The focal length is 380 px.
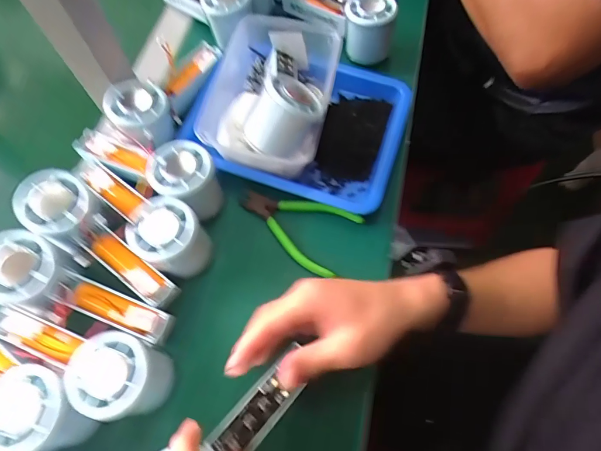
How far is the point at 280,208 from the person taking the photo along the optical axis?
0.390 metres

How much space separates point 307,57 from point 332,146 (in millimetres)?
113

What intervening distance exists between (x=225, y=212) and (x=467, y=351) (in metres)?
0.312

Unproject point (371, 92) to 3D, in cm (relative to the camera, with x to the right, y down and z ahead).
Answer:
(8.3, -15.5, 44.0)

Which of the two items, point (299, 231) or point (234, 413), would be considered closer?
point (234, 413)

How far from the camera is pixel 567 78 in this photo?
0.393m

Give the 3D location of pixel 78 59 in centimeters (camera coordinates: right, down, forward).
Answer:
(-20.6, -15.3, 35.0)

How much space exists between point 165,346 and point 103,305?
0.064m

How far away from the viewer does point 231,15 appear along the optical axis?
447 millimetres

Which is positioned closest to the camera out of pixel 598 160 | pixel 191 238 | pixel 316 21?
pixel 191 238

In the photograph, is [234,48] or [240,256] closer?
[240,256]

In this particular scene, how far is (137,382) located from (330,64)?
1.213 feet

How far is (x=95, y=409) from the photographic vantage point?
26.6 centimetres

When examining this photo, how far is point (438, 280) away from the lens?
32.0 centimetres

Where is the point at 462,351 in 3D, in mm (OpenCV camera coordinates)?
(185, 144, 431)

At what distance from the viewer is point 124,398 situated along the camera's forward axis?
0.891 feet

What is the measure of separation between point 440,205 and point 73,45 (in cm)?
86.9

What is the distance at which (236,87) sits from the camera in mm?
429

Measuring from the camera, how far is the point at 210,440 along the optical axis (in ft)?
0.876

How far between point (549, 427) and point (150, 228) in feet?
1.180

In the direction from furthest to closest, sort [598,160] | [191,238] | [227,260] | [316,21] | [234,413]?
1. [598,160]
2. [316,21]
3. [227,260]
4. [191,238]
5. [234,413]

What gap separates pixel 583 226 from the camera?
395mm
